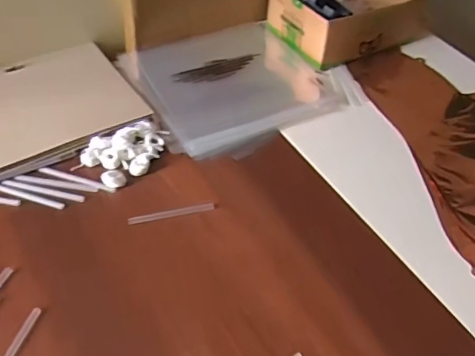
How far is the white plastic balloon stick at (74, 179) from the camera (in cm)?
46.6
